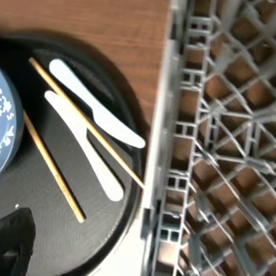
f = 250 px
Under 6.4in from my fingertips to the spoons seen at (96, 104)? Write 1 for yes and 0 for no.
0
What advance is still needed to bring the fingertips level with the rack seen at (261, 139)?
20.9cm.
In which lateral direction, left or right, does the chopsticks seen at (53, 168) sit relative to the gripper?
Left.
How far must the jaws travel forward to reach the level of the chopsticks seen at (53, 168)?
21.9cm.
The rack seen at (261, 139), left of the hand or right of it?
Right.
